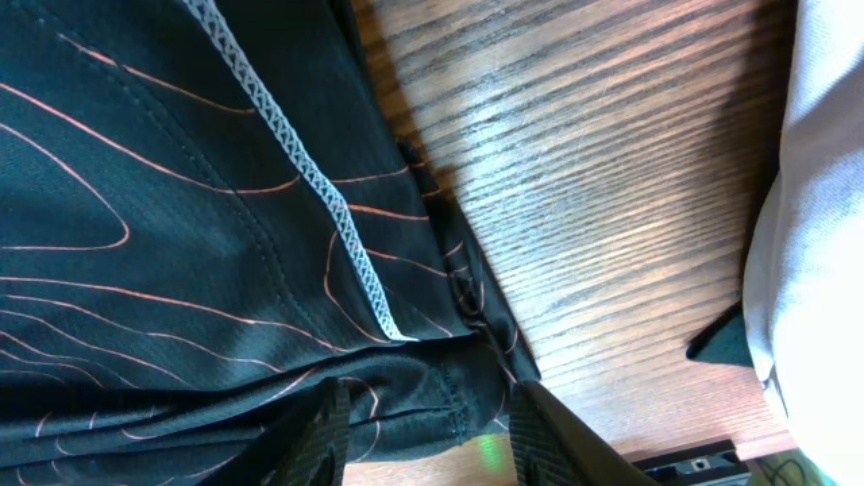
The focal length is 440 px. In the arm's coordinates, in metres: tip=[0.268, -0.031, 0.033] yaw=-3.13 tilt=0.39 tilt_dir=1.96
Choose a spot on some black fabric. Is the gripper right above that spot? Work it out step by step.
Black fabric: pixel (181, 319)
Spot straight below the gripper: (413, 309)
Error right in the picture ≈ -0.059 m
Error up in the picture ≈ -0.002 m
Picture right, in the arm's axes = (cos(yaw), sin(yaw)) = (cos(-3.13), sin(-3.13)) = (-1.000, -0.012)
Picture up, in the arm's axes = (-sin(yaw), cos(yaw)) = (0.012, -1.000)
Move = error right × picture right + error up × picture up = -0.059 × (-1.000, -0.012) + (-0.002) × (0.012, -1.000) = (0.059, 0.003) m
Goal = tip + move = (0.268, -0.031) + (0.059, 0.003) = (0.327, -0.028) m
Length of the move = √(0.059² + 0.003²) = 0.059 m
Lined up (within 0.02 m)? 0.059 ≥ 0.02, so no
